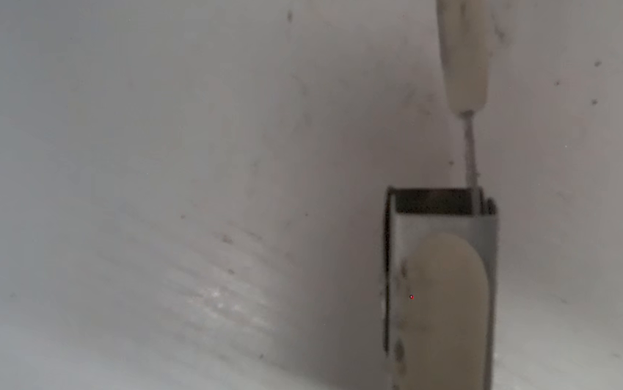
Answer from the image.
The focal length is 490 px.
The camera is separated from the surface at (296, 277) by 0.105 m.
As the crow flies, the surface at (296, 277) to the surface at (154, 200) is 0.031 m.
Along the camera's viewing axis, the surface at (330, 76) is 0.096 m out.
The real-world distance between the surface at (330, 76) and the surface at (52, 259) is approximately 0.064 m.
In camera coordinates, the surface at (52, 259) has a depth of 0.110 m.
